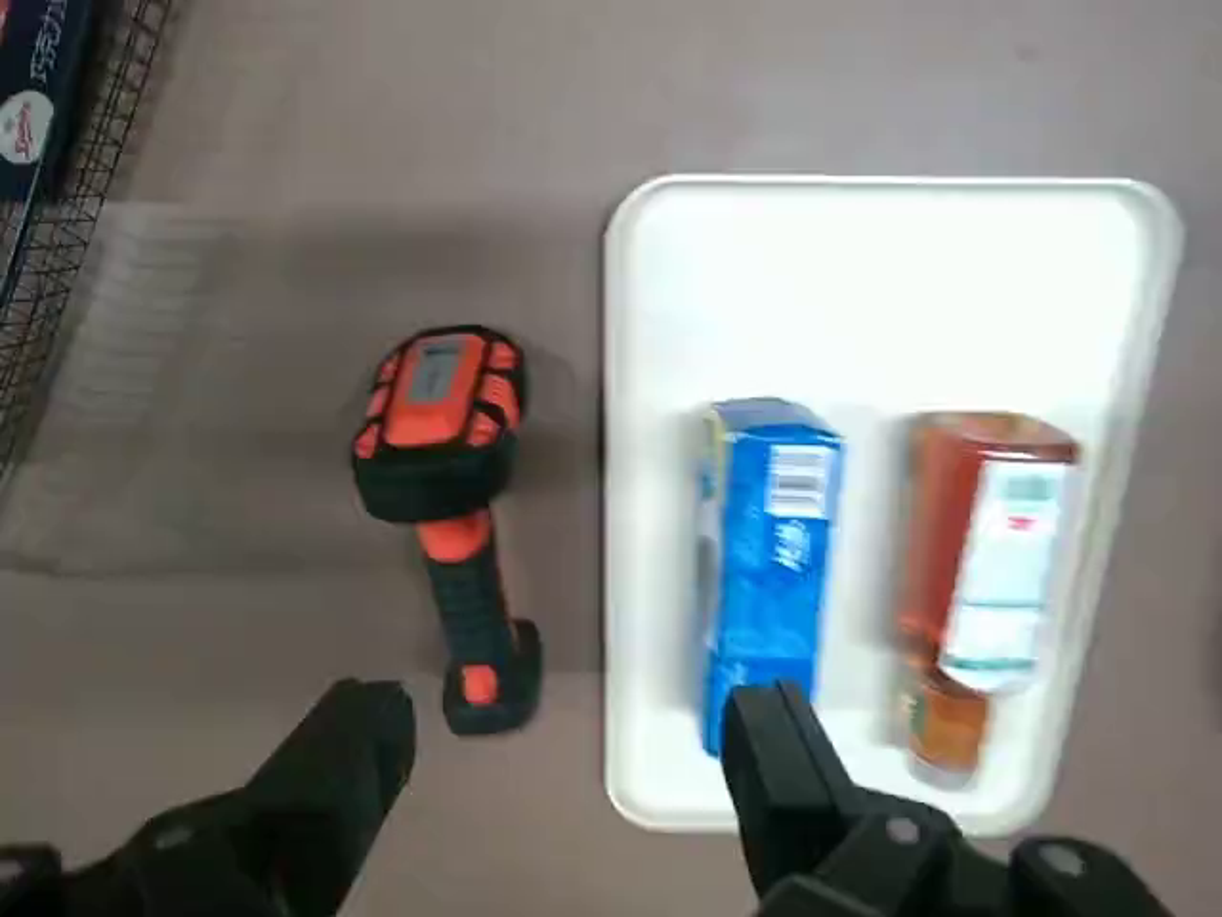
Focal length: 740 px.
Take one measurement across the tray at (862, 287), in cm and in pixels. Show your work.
Actual size: about 27.8 cm
Edges: (601, 503), (1119, 508)
Size in pixels = sqrt((1119 - 601)^2 + (508 - 503)^2) = 518 px
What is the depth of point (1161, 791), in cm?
45.3
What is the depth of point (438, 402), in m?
0.32
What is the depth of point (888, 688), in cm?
43.2
